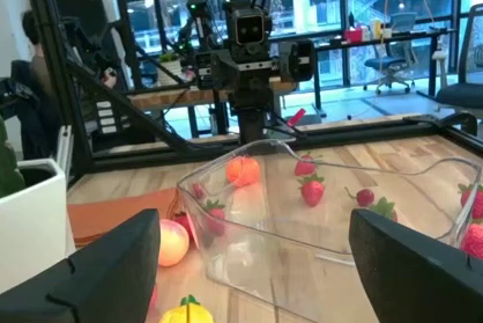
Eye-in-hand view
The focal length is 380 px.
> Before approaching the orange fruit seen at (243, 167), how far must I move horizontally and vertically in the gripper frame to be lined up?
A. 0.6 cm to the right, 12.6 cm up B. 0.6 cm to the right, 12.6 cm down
B.
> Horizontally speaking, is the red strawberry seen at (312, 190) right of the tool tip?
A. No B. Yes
B.
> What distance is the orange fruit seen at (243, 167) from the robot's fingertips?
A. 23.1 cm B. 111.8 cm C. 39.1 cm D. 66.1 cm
C.
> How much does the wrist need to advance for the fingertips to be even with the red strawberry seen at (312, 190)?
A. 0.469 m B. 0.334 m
B.
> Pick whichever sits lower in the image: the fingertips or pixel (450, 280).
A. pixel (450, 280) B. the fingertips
A.
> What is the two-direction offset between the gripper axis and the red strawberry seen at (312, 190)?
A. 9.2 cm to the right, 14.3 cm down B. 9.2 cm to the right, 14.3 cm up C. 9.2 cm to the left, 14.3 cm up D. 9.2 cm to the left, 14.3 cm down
A.
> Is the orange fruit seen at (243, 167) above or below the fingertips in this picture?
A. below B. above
B.
